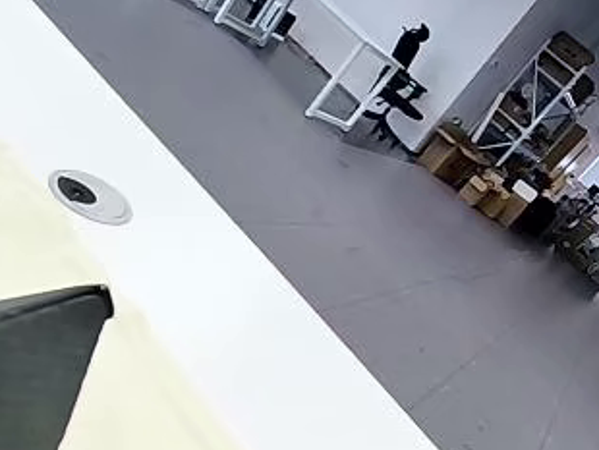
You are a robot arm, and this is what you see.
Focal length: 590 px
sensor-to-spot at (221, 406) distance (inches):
14
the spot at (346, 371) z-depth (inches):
19
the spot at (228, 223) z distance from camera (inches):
22
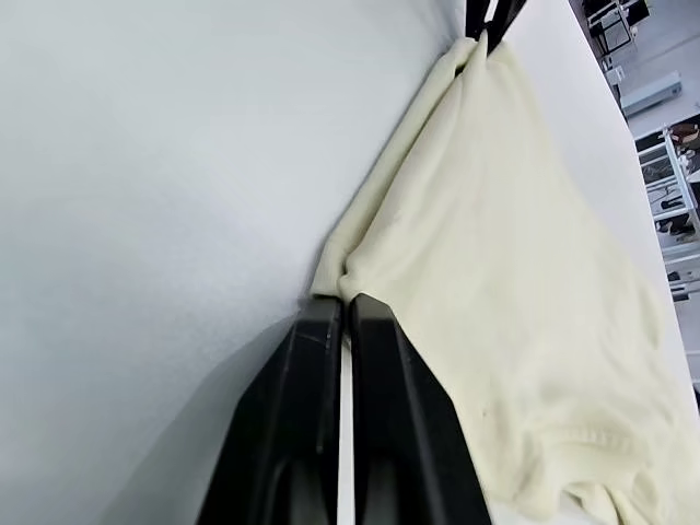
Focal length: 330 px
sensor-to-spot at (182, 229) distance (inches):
3
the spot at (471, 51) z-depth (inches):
8
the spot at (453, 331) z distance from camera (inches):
5
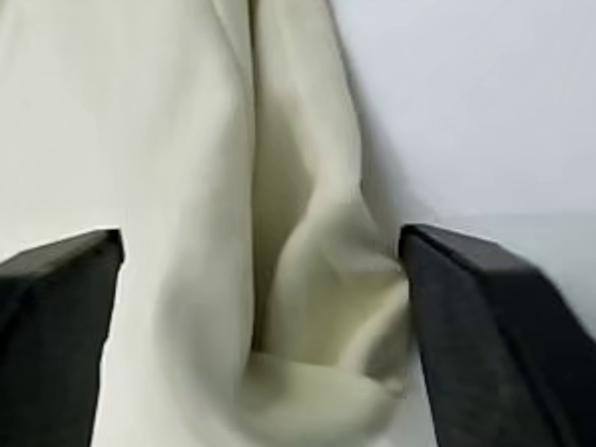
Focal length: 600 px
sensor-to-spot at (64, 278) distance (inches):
3
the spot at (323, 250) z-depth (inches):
4
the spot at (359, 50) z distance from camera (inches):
5
